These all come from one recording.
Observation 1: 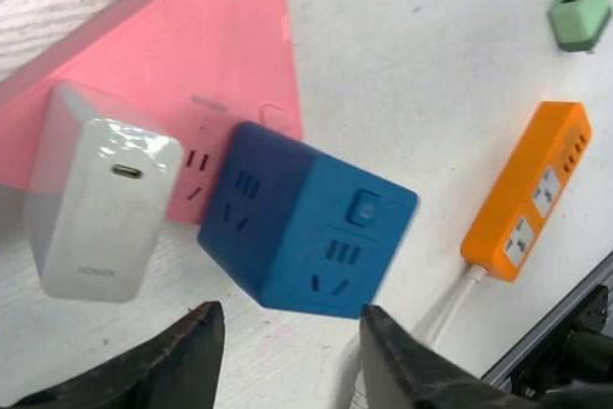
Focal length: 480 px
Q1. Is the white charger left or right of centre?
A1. Left.

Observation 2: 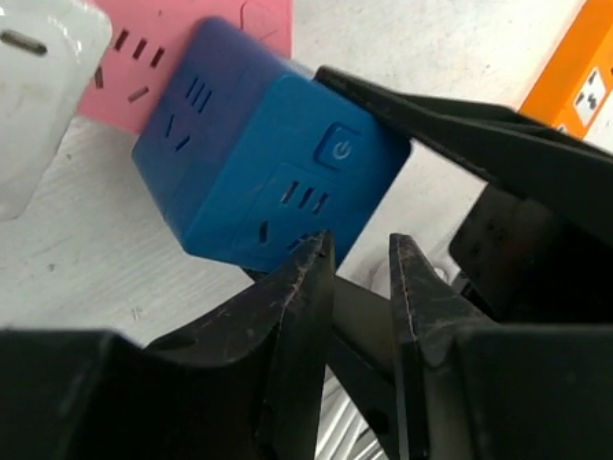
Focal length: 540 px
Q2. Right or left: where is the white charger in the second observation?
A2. Left.

